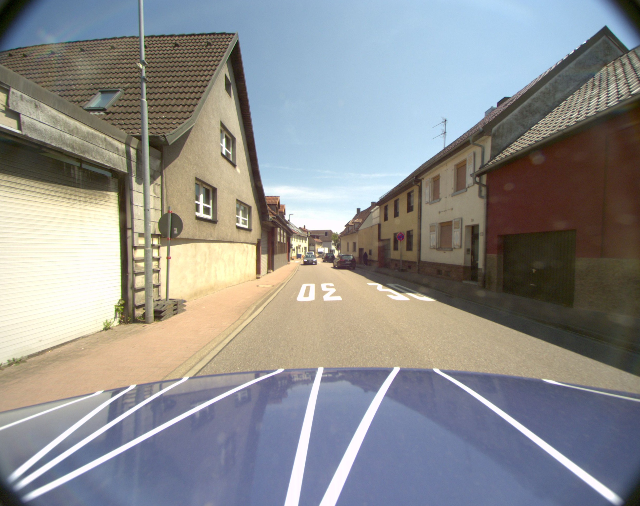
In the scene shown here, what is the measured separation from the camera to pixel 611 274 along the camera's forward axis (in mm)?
5217

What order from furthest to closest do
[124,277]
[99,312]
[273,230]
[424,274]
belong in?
[273,230] > [424,274] > [124,277] > [99,312]

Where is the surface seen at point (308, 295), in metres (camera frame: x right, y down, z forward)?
(-0.50, 1.57, 8.91)

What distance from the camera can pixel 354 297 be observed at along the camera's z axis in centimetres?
823

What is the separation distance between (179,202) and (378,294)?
290 inches

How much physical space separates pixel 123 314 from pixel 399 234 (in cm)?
1613

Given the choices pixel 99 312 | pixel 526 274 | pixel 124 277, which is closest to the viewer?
pixel 99 312

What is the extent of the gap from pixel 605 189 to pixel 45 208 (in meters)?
11.2

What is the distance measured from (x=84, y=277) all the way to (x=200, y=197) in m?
4.12

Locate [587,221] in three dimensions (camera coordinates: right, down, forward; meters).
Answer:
(6.69, -0.85, 5.65)

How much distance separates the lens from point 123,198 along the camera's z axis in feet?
14.6

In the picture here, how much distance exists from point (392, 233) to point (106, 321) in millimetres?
18428

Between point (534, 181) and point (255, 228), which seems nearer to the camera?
point (534, 181)

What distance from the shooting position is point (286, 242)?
83.7 ft

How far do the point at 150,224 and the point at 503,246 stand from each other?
36.6 feet

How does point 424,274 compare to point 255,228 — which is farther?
point 424,274

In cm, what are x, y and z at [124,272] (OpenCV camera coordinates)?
(-396, 34, 452)

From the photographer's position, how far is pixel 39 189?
3.37 m

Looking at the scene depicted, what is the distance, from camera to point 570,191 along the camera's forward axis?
19.8 ft

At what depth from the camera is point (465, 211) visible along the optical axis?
10.2 metres

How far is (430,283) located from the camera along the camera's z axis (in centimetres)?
1146

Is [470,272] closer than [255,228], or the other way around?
[470,272]

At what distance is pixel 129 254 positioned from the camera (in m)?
4.64
